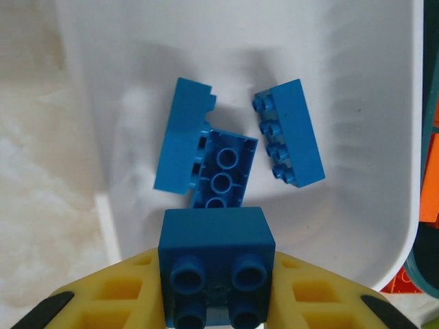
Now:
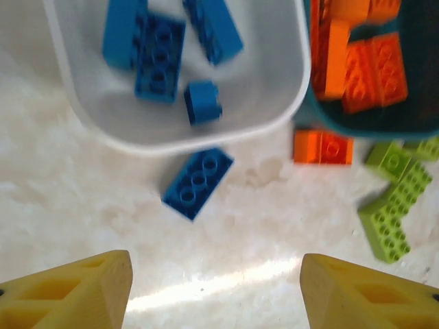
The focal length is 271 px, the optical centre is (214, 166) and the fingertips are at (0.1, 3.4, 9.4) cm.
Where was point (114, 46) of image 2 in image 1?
[168, 180]
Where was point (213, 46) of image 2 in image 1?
[286, 170]
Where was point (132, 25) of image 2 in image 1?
[195, 151]
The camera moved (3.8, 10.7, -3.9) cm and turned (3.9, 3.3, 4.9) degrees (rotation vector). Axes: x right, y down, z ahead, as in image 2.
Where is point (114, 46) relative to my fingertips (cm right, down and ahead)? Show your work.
Same point in image 1: (168, 180)
Lens distortion: small
With the camera's turn undone = (168, 180) rotated by (-3.9, -3.3, -4.9) degrees = (154, 203)
Shift in y = 203 - 46 = 157 px
Pixels from centre = 203 - 166 = 37 px
Depth = (focal length · move down - pixels from centre · move ahead) / shift = (271 · 10.7 - 37 · (-3.9)) / 157 = (2899.7 - (-144.3)) / 157 = 3044 / 157 = 19.4 cm
Right of the camera ≈ -7.3 cm
Down from the camera ≈ -8.7 cm
From the fingertips = (right, down, depth) - fingertips = (-7.3, -8.7, 19.4) - (0.1, 3.4, 9.4) = (-7.4, -12.1, 10.0) cm
Would the fingertips close on that exact spot? no
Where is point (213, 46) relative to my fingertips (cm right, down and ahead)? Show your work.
Same point in image 1: (286, 170)
Lens distortion: small
With the camera's turn undone = (286, 170) rotated by (-3.9, -3.3, -4.9) degrees = (271, 183)
Shift in y = 183 - 46 = 137 px
Pixels from centre = 183 - 166 = 17 px
Depth = (focal length · move down - pixels from centre · move ahead) / shift = (271 · 10.7 - 17 · (-3.9)) / 137 = (2899.7 - (-66.3)) / 137 = 2966 / 137 = 21.6 cm
Right of the camera = (x - centre x) · depth / focal length = (213 - 214) · 21.6 / 271 = -0.1 cm
Down from the camera = (y - centre y) · depth / focal length = (46 - 166) · 21.6 / 271 = -9.6 cm
From the fingertips = (right, down, depth) - fingertips = (-0.1, -9.6, 21.6) - (0.1, 3.4, 9.4) = (-0.2, -13.0, 12.2) cm
Would the fingertips close on that exact spot? no
